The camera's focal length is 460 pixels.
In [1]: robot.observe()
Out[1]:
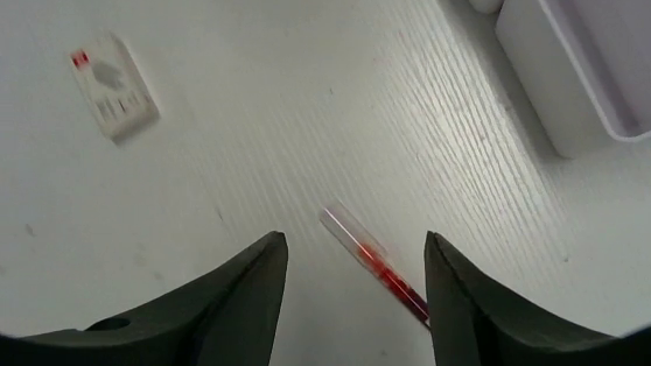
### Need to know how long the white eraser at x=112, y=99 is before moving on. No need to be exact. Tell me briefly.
2 inches end to end.

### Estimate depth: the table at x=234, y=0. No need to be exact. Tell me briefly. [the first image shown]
11 inches or so.

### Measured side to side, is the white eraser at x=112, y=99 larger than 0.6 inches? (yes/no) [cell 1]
Yes

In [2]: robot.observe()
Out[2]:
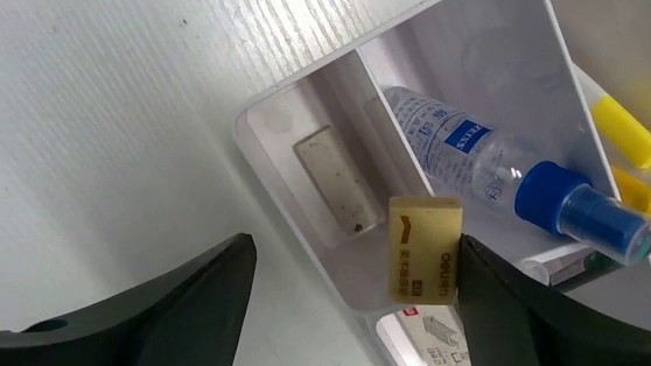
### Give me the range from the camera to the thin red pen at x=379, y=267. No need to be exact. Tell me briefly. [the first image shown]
10 inches.

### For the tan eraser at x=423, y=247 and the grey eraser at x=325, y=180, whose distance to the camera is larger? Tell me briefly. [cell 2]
Farther: the grey eraser

